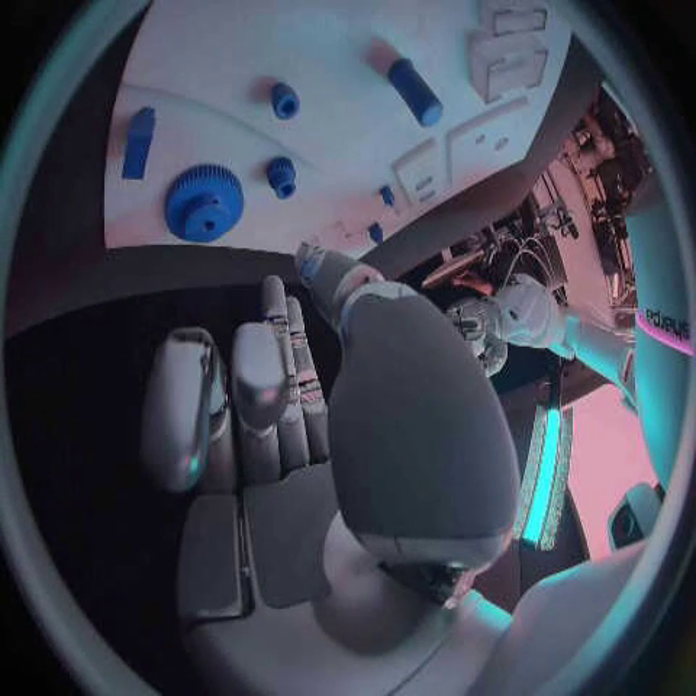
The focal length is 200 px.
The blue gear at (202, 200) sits 3.8 in from the camera.
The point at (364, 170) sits 6.4 in from the camera.
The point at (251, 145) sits 3.7 in from the camera.
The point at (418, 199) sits 9.3 in from the camera.
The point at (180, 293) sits 7.8 in from the camera.
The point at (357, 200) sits 8.2 in from the camera.
